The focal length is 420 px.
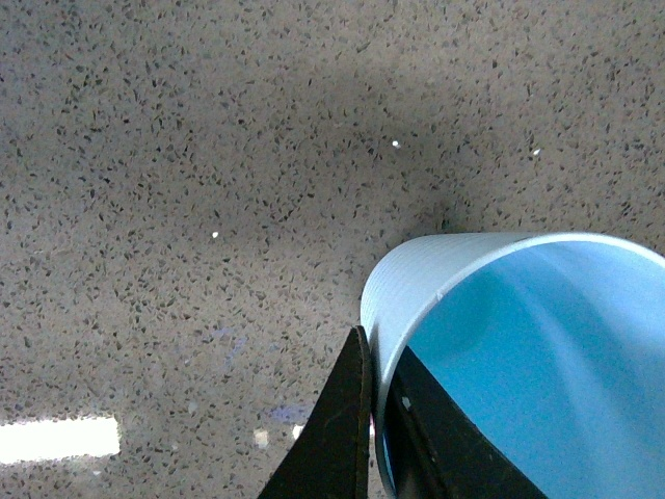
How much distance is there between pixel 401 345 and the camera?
75mm

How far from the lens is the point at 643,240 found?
176mm

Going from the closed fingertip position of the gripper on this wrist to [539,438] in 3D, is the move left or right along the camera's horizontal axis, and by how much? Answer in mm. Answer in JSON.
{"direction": "right", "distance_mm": 51}

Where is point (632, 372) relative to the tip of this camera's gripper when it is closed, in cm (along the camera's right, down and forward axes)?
(6.6, 0.8, 0.1)

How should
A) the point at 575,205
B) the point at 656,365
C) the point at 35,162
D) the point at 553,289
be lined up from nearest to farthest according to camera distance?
the point at 656,365
the point at 553,289
the point at 35,162
the point at 575,205

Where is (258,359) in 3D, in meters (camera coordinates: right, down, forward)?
(-0.029, 0.041, 0.165)

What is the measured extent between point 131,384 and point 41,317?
0.138 feet

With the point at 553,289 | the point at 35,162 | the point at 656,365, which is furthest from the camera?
the point at 35,162

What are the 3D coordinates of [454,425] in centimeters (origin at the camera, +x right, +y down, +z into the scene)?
(2.0, 2.8, 6.8)

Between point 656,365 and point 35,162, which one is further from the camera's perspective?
point 35,162

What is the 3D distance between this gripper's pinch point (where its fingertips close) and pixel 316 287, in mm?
65

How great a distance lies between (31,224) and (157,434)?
9.4 centimetres

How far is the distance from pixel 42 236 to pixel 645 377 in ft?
0.64

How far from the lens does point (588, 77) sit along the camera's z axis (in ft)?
0.55

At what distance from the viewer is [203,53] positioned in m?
0.15

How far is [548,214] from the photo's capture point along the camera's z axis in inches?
6.72

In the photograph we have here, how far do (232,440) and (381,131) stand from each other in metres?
0.14

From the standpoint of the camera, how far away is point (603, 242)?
79mm

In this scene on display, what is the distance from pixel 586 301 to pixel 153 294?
0.479 feet

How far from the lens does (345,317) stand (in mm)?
166

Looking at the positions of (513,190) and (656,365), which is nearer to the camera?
(656,365)

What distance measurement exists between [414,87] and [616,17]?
89mm

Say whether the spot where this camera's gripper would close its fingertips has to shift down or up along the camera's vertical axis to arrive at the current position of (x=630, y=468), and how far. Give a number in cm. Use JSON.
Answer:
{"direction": "down", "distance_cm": 2.9}

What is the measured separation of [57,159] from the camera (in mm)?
152

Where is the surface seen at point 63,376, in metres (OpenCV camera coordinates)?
(-0.104, 0.047, 0.159)

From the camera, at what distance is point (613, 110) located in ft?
0.56

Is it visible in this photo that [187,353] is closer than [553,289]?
No
